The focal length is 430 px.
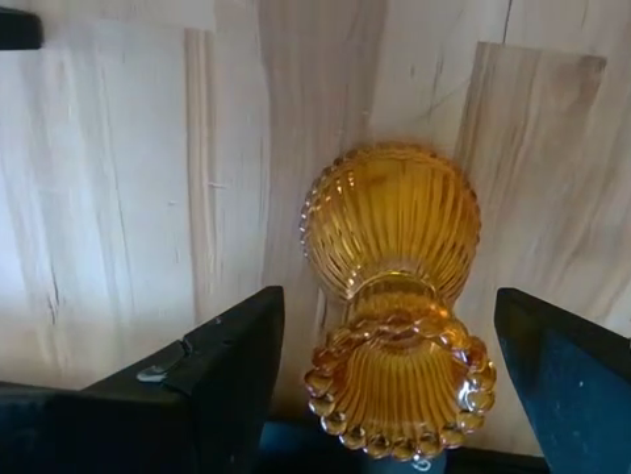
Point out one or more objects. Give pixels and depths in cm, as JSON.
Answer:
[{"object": "amber bottle-shaped candle stick holder", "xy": [389, 237], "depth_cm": 12.9}]

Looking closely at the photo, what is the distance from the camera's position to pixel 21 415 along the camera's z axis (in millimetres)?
37

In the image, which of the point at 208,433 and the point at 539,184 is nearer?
the point at 208,433

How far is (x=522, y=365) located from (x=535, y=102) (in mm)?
98

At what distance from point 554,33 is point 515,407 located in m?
0.16

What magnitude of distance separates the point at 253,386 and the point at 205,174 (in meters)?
0.11

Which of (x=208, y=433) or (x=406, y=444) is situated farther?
(x=406, y=444)

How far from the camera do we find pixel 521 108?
14.5cm

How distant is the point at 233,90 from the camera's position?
6.19 inches

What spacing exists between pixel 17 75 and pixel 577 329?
19.9 cm

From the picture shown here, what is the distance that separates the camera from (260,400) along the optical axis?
89 millimetres

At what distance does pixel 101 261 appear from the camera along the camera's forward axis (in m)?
0.19

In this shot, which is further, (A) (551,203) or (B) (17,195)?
(B) (17,195)

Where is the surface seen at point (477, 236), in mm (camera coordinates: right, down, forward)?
(61, 0, 154)

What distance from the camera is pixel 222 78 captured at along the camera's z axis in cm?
15.6

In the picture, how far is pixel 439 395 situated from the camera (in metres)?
0.09

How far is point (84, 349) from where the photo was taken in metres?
0.21

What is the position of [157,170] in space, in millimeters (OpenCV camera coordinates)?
(-62, -26, 173)
